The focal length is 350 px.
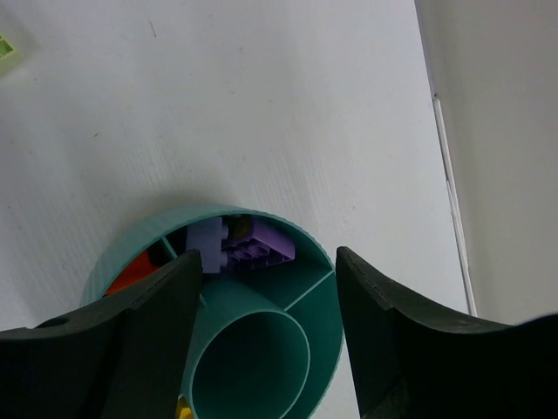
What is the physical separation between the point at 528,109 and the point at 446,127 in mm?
84

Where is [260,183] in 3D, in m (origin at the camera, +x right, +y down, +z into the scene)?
(-0.017, -0.023, 0.284)

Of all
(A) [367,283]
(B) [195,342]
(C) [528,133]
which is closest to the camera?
(A) [367,283]

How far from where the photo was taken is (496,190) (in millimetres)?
411

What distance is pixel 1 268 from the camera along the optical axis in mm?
204

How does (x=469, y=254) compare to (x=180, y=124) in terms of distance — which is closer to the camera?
(x=180, y=124)

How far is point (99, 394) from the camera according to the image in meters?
0.067

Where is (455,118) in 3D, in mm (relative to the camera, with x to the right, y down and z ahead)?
(213, -114, 416)

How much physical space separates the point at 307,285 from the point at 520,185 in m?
0.322

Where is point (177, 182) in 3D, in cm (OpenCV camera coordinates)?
(-7.5, -2.1, 25.0)

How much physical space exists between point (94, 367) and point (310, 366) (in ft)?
0.615

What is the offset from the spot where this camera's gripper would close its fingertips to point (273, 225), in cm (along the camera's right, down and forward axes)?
(0.1, -1.1, 5.3)

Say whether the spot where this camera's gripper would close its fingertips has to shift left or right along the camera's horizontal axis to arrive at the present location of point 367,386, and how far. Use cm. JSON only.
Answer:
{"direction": "right", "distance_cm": 3.0}

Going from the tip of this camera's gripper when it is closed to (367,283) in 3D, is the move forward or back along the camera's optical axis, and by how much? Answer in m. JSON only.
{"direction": "back", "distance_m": 0.049}

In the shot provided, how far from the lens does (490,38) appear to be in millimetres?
351

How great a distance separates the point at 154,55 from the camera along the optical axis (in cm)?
23.5

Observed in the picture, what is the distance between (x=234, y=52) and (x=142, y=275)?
178mm

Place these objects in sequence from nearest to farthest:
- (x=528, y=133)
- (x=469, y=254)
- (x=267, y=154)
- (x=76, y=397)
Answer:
(x=76, y=397) → (x=267, y=154) → (x=528, y=133) → (x=469, y=254)

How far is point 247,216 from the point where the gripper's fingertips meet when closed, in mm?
56

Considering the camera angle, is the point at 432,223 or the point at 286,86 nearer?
the point at 286,86

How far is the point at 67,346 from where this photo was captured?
0.185 feet

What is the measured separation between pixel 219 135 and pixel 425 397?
9.15 inches

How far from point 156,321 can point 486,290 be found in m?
0.501

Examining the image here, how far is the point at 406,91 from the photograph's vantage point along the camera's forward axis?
1.179 feet

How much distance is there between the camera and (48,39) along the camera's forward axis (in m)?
0.204

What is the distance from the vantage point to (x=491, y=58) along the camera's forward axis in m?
0.357

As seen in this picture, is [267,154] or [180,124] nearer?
[180,124]
